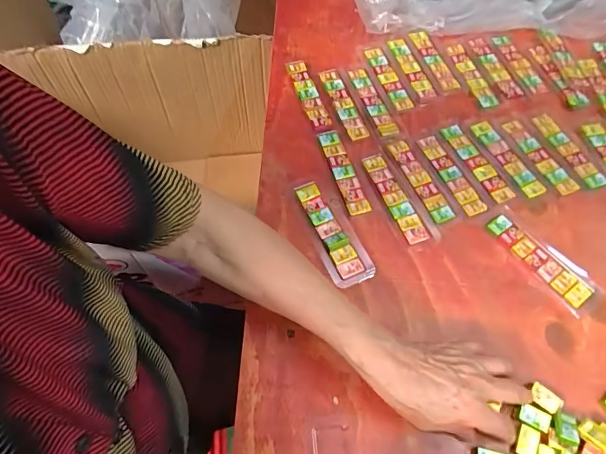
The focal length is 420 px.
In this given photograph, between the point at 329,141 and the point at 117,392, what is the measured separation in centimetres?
35.4

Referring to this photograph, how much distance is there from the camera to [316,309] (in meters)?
0.344

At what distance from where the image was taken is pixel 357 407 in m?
0.376

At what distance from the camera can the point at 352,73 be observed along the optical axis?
0.570 meters

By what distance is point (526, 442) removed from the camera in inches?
14.21

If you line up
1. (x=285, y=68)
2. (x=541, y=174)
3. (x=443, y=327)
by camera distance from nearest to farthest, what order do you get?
(x=443, y=327) < (x=541, y=174) < (x=285, y=68)

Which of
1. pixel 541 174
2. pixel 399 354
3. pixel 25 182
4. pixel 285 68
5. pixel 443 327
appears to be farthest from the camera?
pixel 285 68

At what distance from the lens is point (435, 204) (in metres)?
0.475

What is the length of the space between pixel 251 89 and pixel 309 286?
22.55 inches

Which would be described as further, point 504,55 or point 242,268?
point 504,55

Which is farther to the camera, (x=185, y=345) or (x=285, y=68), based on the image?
(x=285, y=68)

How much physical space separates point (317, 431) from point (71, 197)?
0.276m

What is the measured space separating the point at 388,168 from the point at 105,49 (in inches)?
21.01

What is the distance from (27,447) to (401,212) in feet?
1.261

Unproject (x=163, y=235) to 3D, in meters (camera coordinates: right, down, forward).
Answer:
(-0.108, 0.006, 0.320)

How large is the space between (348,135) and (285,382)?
0.303m

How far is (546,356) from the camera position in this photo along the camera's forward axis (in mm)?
404

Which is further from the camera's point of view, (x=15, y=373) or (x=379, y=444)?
(x=379, y=444)

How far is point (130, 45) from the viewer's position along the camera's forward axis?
70.3 cm

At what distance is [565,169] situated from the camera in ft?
1.649

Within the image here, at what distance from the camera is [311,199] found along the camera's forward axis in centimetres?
47.7

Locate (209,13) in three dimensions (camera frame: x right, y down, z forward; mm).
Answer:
(-211, -483, 952)

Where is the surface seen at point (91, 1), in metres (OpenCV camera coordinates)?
(-0.506, -0.539, 1.004)
